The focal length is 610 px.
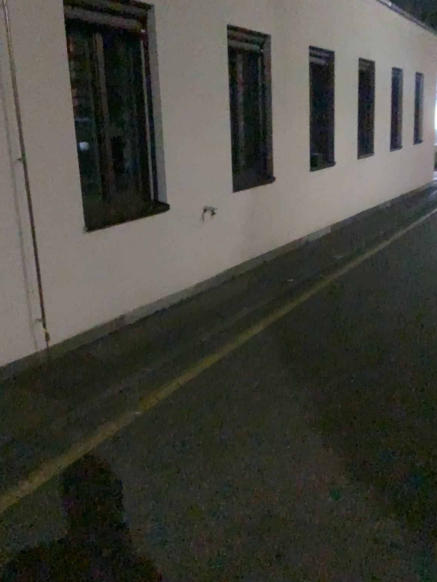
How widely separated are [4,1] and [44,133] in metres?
0.84

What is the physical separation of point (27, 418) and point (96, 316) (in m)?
1.39

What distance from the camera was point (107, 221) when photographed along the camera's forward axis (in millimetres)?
4840

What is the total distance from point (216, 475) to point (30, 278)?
1.98 meters

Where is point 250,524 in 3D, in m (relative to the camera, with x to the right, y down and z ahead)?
(0.13, 0.94, 2.51)

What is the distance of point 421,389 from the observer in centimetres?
369

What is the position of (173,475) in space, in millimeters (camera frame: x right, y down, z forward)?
(-213, 868, 2900)

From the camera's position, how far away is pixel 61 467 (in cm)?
302

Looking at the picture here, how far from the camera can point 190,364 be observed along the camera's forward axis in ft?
14.1

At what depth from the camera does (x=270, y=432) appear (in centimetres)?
327

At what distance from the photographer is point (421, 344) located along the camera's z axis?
4.43 m

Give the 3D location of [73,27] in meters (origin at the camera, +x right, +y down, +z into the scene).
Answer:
(-1.09, -1.97, 4.43)

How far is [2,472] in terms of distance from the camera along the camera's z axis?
294 cm

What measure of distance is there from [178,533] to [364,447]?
3.54 feet

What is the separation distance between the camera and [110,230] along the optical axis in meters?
4.81

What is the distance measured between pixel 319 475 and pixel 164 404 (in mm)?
1166

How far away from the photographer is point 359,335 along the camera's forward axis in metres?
4.69
